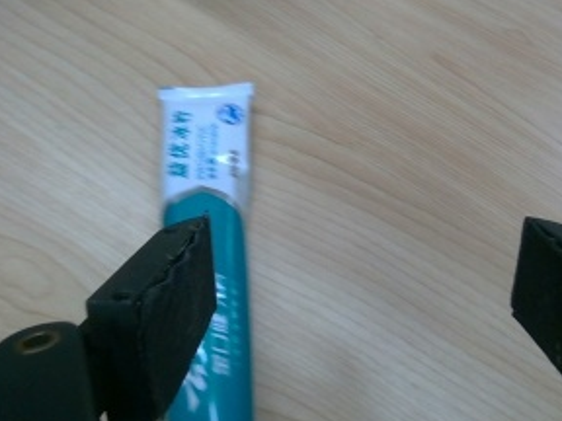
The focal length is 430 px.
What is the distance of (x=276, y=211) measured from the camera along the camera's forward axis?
0.654 ft

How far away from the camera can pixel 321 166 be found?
0.695ft

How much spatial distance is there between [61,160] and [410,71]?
190 millimetres

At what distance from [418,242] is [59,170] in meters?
0.17

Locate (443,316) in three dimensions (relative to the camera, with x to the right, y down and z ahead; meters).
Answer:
(0.073, 0.048, 0.183)

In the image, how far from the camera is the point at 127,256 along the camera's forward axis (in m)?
0.18

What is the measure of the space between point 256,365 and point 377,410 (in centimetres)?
5.1

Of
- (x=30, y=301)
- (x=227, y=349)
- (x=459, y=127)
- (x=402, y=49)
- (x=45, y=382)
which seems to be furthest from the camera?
(x=402, y=49)

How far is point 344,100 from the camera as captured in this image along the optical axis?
231mm

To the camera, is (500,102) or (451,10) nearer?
(500,102)

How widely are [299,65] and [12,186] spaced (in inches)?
5.95

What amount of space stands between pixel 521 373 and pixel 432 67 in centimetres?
17.5

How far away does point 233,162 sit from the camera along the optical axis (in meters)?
0.19

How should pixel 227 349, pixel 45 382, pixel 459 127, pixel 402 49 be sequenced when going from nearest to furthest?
pixel 45 382 → pixel 227 349 → pixel 459 127 → pixel 402 49

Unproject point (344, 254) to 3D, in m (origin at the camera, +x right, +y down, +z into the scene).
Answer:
(0.029, 0.020, 0.193)

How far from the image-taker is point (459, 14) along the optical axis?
0.27m

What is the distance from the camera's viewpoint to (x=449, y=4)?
274 millimetres

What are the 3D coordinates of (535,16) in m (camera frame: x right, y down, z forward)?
(0.177, -0.136, 0.277)

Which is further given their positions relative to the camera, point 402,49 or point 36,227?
point 402,49

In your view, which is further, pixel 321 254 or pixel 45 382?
pixel 321 254

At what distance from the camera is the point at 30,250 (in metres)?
0.18

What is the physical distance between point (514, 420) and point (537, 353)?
1.26 inches

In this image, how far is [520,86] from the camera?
0.811ft
